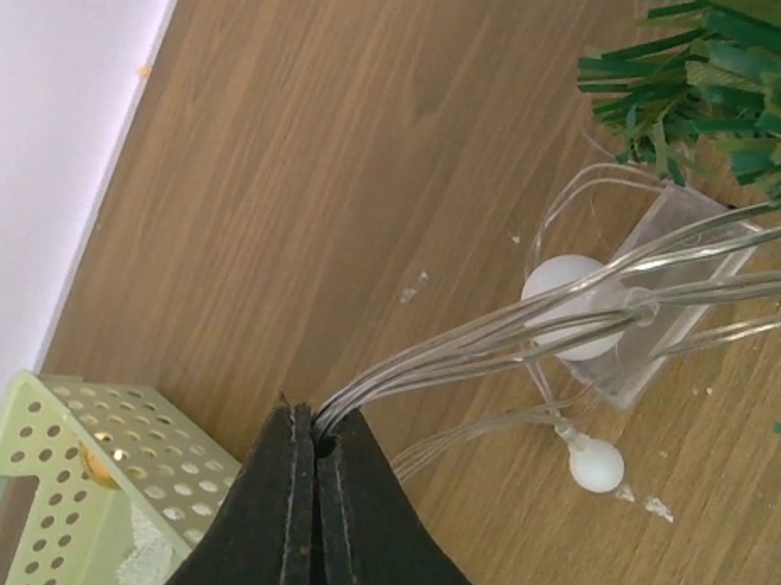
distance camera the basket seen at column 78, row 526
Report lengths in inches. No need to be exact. 15 inches, roughly.
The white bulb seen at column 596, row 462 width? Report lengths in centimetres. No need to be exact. I'd estimate 2 centimetres.
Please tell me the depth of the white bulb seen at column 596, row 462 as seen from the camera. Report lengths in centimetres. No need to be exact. 23 centimetres from the camera.
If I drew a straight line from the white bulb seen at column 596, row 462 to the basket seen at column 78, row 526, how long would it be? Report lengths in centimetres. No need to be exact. roughly 30 centimetres
